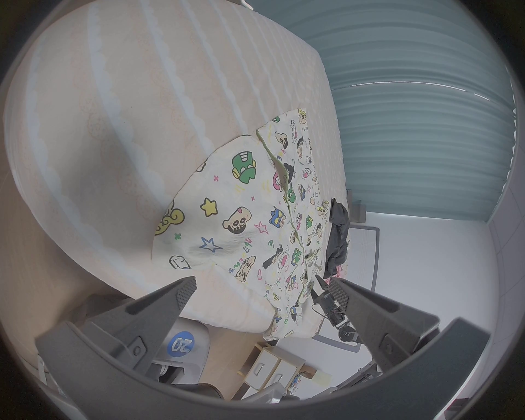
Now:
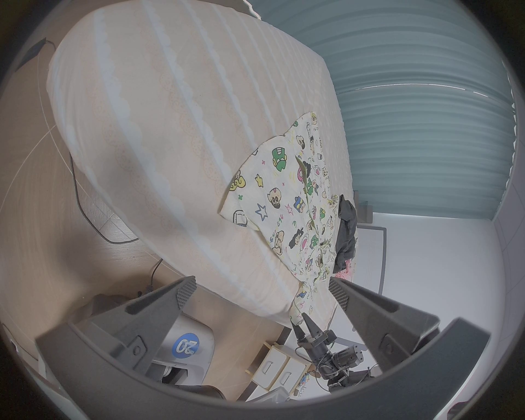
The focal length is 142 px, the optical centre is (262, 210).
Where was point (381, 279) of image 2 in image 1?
[373, 282]
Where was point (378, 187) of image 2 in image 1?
[371, 187]
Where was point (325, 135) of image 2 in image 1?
[316, 135]
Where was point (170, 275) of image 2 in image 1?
hidden
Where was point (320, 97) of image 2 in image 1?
[312, 92]
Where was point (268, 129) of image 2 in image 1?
[238, 136]
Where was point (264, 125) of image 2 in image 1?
[231, 131]
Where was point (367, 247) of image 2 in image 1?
[359, 248]
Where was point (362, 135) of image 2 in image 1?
[357, 133]
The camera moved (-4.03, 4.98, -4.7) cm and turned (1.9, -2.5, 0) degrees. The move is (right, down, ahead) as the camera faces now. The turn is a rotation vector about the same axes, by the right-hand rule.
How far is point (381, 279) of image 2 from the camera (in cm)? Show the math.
Same point in image 1: (373, 282)
Lens distortion: too large to triangulate
Depth by eye ≈ 113.7 cm
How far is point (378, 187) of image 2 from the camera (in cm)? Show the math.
Same point in image 1: (371, 187)
Lens distortion: too large to triangulate
Depth by eye ≈ 153.7 cm
